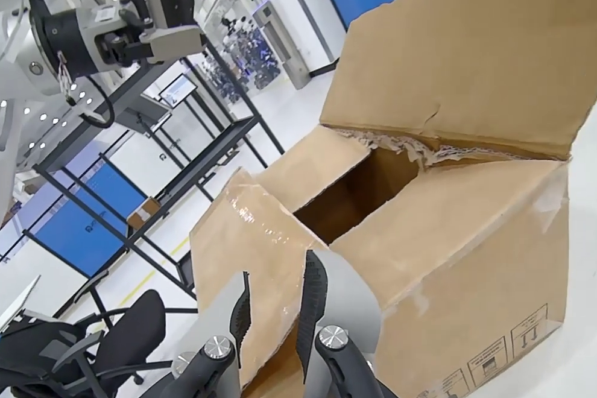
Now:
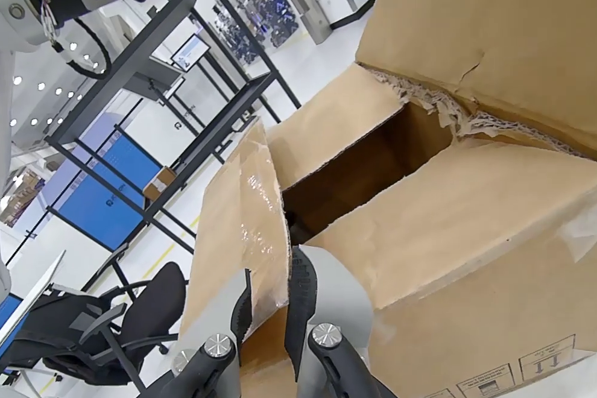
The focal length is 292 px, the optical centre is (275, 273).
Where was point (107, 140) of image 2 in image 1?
[90, 167]
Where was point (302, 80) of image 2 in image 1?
[283, 120]
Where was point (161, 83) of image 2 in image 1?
[149, 118]
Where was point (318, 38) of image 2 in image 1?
[298, 84]
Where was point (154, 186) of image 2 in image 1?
[138, 215]
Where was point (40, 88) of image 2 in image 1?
[26, 115]
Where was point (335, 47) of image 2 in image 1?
[314, 93]
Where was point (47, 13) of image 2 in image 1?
[64, 73]
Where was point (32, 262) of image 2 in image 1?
[3, 286]
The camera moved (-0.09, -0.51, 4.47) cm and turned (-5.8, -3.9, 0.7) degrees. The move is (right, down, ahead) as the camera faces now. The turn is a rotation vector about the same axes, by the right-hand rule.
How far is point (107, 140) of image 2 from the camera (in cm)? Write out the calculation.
Same point in image 1: (90, 167)
Lens distortion: small
With the camera's turn undone = (90, 167) rotated by (5.8, 3.9, -0.7) degrees = (108, 139)
Shift in x = 108 - 107 = 1 px, too small to triangulate
Estimated depth ~ 352.0 cm
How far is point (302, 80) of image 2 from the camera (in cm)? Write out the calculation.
Same point in image 1: (283, 120)
Lens distortion: too large to triangulate
Estimated depth ~ 333.5 cm
